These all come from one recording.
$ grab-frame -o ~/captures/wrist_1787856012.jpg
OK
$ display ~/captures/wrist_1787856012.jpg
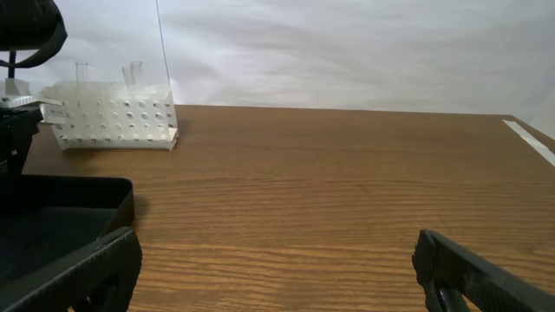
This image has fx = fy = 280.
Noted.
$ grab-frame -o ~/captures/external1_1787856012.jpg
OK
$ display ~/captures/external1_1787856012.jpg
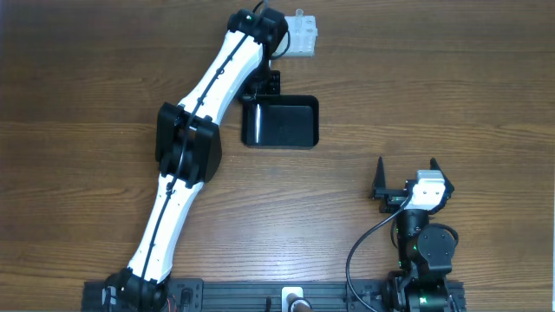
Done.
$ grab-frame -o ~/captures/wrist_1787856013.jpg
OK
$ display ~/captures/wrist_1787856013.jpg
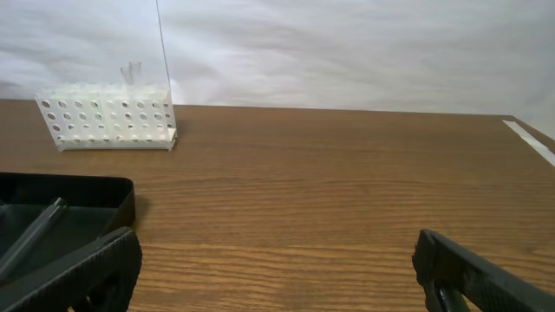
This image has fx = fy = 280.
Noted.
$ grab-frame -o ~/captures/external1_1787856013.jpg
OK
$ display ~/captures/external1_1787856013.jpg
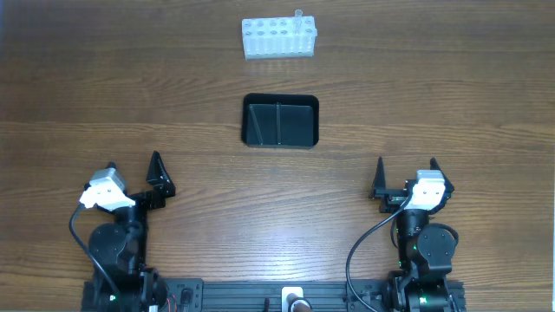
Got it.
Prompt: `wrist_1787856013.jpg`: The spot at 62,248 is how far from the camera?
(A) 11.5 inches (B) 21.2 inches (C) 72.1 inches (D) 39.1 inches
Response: A

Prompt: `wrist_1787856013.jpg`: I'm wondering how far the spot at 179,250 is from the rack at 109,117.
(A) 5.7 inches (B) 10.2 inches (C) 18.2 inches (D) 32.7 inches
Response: B

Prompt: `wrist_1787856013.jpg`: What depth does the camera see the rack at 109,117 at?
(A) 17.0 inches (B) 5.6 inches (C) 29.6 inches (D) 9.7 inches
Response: A

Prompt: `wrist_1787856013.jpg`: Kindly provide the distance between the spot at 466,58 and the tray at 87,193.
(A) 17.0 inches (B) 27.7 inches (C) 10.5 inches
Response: B

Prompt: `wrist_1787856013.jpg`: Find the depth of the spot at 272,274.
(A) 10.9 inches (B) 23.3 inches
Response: A

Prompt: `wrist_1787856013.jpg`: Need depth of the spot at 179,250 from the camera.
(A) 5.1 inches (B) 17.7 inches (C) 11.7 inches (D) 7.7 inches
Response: C

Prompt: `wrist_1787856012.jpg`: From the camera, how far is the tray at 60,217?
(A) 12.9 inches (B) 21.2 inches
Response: A

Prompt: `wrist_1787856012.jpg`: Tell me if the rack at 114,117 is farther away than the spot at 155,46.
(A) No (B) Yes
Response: A

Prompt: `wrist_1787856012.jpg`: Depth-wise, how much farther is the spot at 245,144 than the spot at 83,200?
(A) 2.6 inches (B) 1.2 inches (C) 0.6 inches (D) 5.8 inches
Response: D

